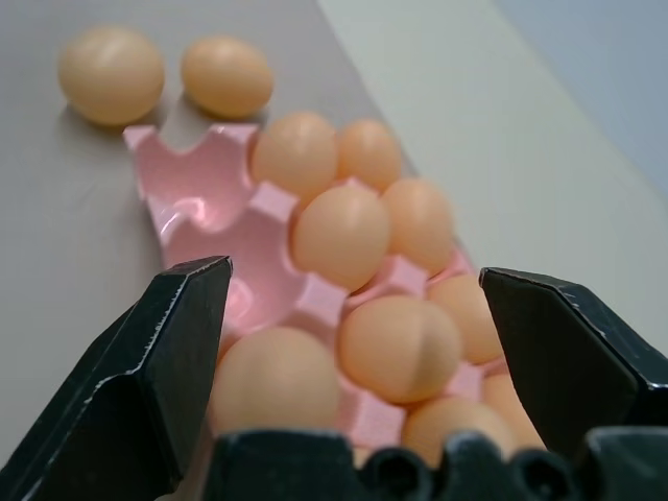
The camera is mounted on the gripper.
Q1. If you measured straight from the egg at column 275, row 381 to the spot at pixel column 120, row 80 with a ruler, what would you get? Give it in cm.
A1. Around 14.1 cm, point to point.

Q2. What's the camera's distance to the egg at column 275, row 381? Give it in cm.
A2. About 11.4 cm from the camera.

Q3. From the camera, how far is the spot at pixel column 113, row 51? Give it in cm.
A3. I'd estimate 17.1 cm.

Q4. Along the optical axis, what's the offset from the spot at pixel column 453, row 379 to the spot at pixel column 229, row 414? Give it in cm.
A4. Looks like -3.2 cm.

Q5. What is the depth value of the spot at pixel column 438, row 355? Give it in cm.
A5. About 14.1 cm.

